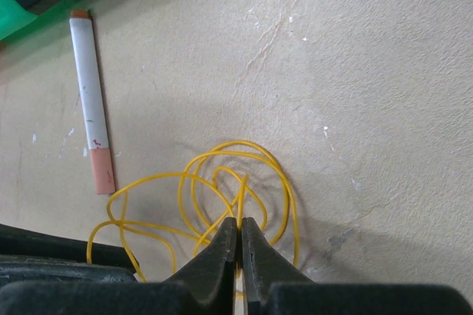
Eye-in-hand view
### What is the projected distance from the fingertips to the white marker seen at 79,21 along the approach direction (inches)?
5.5

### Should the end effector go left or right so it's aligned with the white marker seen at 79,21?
left

